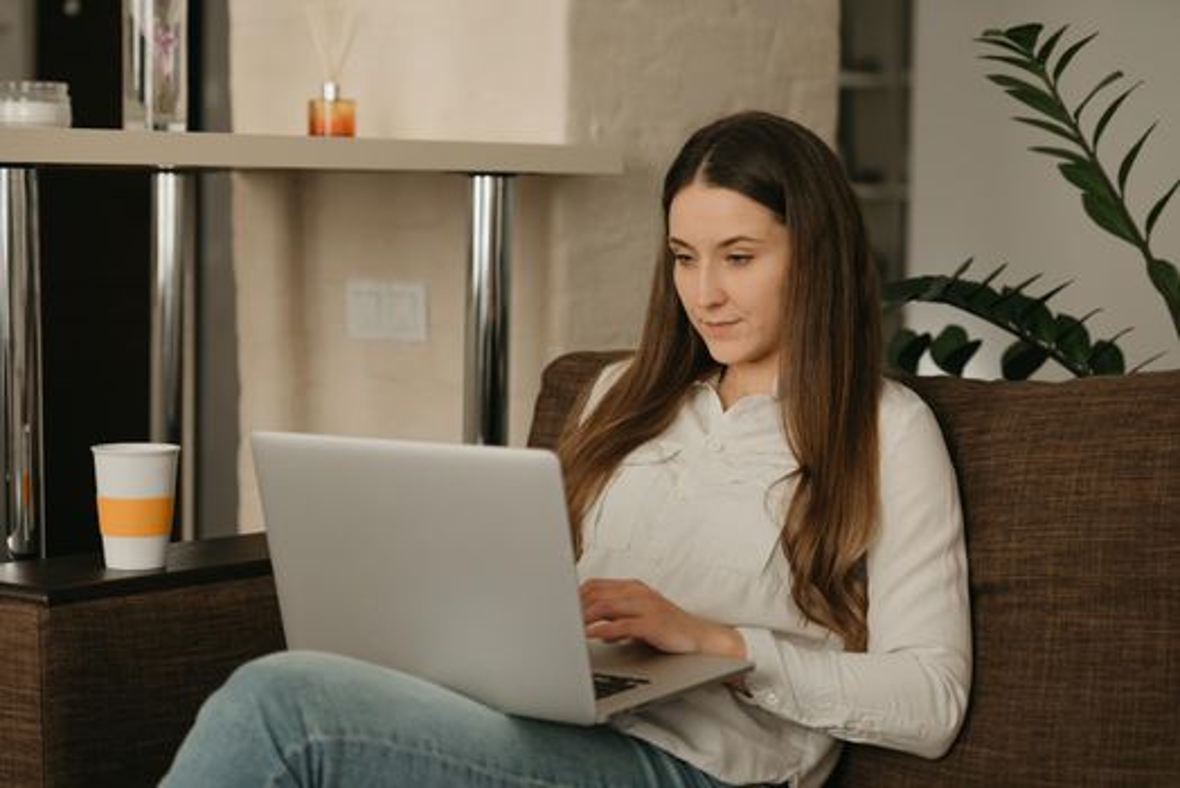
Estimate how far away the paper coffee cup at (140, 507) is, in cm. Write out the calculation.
Edges: (135, 442), (135, 571)
True size ~ 13.4 cm
Apparent size = 571 - 442 = 129 px
Focal length ~ 2130 px
Depth = focal length * true size / apparent size = 2130 * 13.4 / 129 = 221.3 cm
